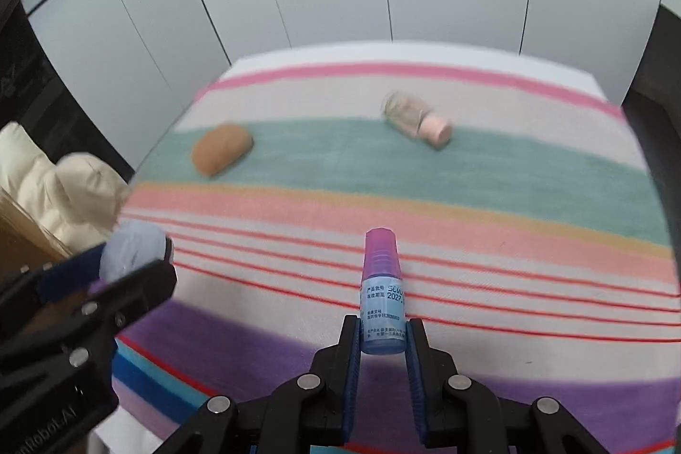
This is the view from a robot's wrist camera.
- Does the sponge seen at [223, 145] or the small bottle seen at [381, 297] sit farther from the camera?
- the sponge
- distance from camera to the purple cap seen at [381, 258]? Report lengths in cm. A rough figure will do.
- 13 cm
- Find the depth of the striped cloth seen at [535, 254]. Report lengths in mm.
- 172 mm
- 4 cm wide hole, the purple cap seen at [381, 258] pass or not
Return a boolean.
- true
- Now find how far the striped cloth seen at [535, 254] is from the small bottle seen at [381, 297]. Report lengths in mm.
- 116 mm
